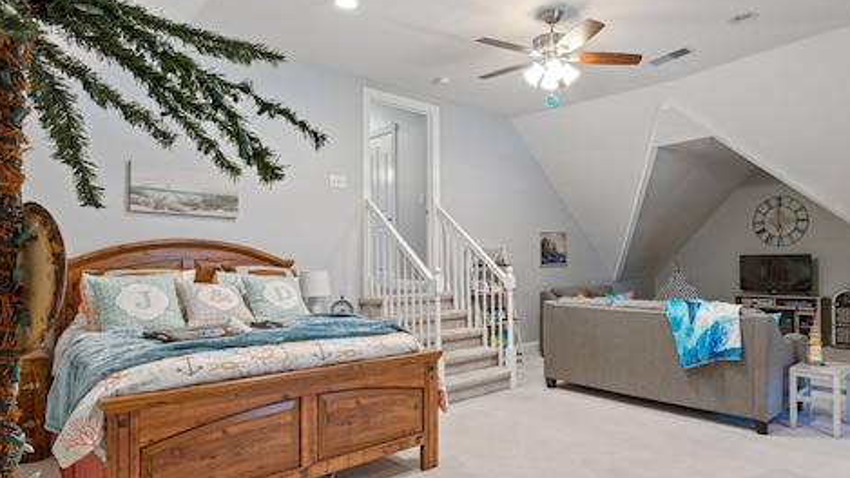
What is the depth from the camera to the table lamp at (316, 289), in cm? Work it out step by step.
Edges: (315, 270), (315, 313)
Physical size parallel to the image plane ≈ 36.6 cm
Apparent size = 313 − 270 = 43 px
Focal length ≈ 550 px
Distance = focal length × physical size / apparent size = 550 × 36.6 / 43 = 468.1 cm
